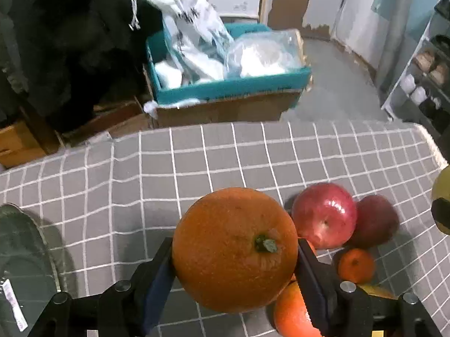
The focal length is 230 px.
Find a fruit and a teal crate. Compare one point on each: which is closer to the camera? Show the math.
Fruit: at (234, 247), depth ~ 8.3 cm
Teal crate: at (234, 87), depth ~ 42.3 cm
Compare the depths: 8.3 < 42.3
Answer: fruit
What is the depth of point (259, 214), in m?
0.094
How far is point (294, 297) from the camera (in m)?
0.177
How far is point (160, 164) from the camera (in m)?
0.261
